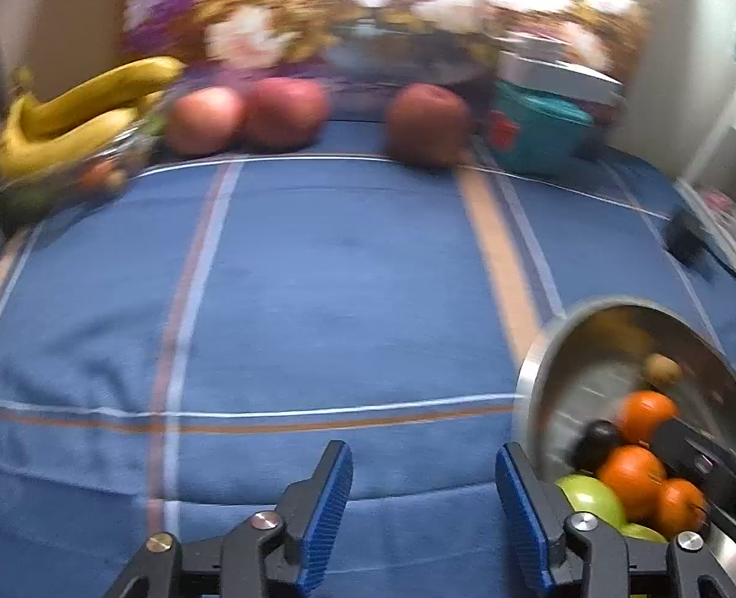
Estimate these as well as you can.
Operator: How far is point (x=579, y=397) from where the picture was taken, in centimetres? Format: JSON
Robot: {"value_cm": 18.8}
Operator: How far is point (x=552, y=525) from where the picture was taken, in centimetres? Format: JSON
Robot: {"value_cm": 6.3}
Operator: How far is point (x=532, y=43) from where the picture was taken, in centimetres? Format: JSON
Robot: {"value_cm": 25.1}
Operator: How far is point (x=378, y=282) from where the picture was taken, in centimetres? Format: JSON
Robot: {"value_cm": 22.5}
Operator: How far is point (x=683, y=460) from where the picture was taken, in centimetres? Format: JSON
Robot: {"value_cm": 9.3}
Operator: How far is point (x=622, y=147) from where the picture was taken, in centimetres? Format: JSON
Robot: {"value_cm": 46.3}
